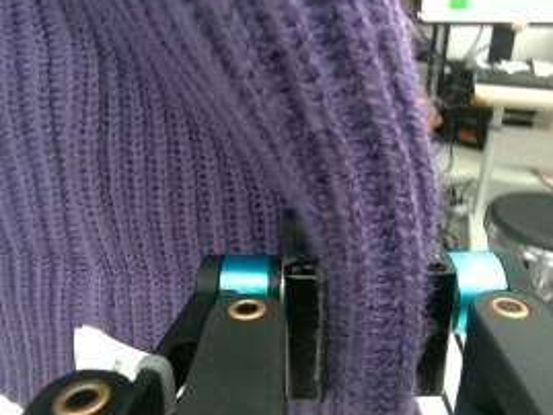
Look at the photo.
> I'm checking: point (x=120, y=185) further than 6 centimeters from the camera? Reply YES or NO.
YES.
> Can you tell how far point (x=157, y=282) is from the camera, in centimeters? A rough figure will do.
The camera is 14 centimeters from point (x=157, y=282).
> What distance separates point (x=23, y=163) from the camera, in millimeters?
Looks like 140 millimeters.
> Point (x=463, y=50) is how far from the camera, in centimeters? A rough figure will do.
280 centimeters.
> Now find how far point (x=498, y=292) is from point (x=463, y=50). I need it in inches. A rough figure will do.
Approximately 123 inches.
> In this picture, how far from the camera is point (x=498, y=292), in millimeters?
Its depth is about 74 millimeters.
